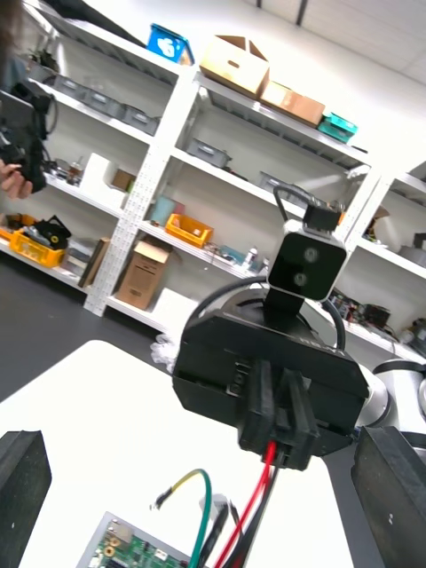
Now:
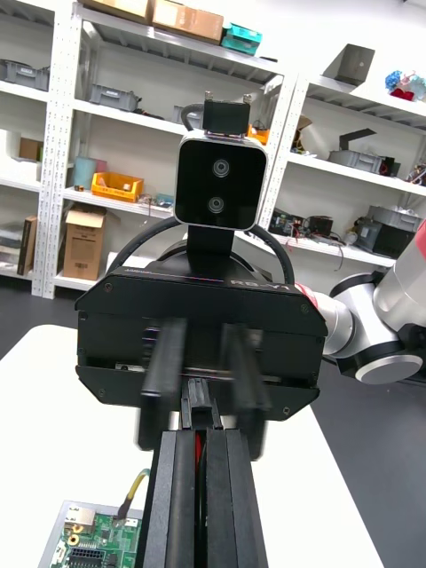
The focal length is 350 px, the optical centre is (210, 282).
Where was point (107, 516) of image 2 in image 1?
[140, 541]
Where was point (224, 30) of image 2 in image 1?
[323, 117]
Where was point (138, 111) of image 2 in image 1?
[227, 169]
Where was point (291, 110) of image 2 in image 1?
[371, 199]
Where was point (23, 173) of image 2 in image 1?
[111, 199]
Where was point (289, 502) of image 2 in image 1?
out of view
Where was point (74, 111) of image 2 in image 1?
[171, 157]
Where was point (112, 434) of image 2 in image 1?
[141, 462]
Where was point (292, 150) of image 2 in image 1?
[364, 236]
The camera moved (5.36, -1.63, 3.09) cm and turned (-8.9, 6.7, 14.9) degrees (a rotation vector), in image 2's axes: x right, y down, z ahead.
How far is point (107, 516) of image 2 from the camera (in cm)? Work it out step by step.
In image 1: (140, 541)
Lens distortion: too large to triangulate
Estimated depth ≈ 34.6 cm
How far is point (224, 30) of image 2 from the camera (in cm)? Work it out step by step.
In image 1: (323, 117)
Lens distortion: too large to triangulate
Estimated depth ≈ 219.1 cm
